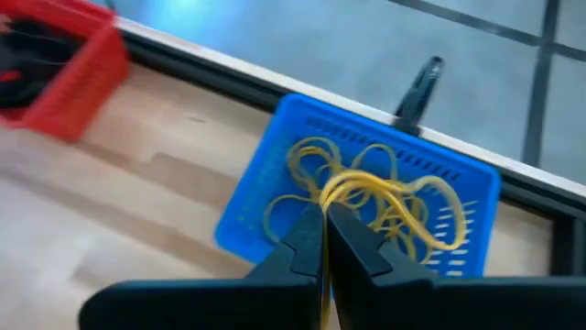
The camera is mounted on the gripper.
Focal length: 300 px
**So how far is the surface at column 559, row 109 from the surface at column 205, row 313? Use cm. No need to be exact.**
Around 130 cm

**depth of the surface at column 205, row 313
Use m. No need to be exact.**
Around 0.03 m

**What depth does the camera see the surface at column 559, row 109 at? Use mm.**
Around 977 mm

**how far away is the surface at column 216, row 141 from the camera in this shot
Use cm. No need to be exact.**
Around 26 cm

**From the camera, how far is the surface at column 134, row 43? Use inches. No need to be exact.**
Around 11 in

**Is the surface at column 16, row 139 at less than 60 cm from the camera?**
Yep

